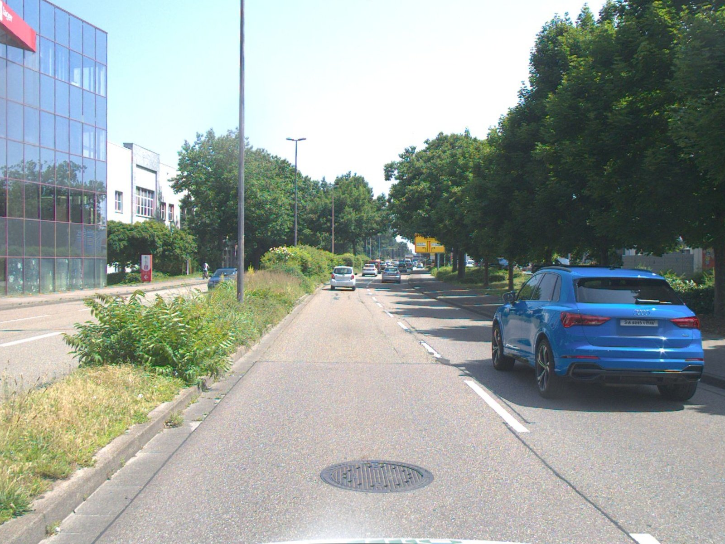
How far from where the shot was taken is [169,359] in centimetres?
896

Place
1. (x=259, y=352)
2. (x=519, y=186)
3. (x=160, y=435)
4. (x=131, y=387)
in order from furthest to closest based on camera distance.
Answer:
(x=519, y=186) → (x=259, y=352) → (x=131, y=387) → (x=160, y=435)

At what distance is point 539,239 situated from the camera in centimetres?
2780

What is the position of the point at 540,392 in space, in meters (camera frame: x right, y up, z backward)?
(2.34, -1.51, -9.57)

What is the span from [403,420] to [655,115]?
45.2 ft

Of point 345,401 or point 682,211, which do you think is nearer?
point 345,401

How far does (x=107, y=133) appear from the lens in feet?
179

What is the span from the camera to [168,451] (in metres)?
6.23

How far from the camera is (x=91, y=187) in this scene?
52803mm

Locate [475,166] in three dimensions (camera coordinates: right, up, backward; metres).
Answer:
(5.40, 4.79, -34.86)

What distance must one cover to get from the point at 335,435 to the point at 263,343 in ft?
27.4

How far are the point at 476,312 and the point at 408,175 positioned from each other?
30082 millimetres

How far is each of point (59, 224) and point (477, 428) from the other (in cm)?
4738

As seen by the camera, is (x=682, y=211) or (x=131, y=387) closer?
(x=131, y=387)

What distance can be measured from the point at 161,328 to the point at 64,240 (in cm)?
4378

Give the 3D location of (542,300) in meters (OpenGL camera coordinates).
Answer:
(2.49, -0.38, -10.10)

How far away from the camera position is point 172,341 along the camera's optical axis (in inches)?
347

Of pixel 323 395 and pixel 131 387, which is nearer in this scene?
pixel 131 387

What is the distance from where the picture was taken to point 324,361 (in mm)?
12571

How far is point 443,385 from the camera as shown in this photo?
9.89 meters

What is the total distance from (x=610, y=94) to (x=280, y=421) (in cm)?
1422

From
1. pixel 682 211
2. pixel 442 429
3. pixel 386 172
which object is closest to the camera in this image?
pixel 442 429

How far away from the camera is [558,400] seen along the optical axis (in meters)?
8.92
